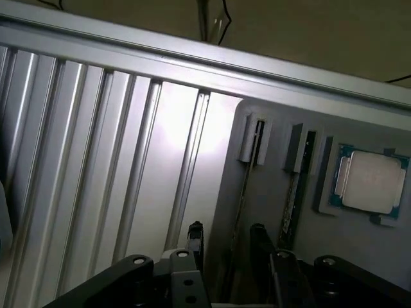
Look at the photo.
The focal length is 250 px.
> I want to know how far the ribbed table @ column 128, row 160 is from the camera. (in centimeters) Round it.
20
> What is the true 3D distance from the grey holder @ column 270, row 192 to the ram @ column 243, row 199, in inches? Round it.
1
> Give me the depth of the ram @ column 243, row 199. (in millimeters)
188
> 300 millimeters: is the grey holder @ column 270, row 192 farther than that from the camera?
nope
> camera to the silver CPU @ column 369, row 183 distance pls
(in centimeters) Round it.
18
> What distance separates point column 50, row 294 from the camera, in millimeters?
203
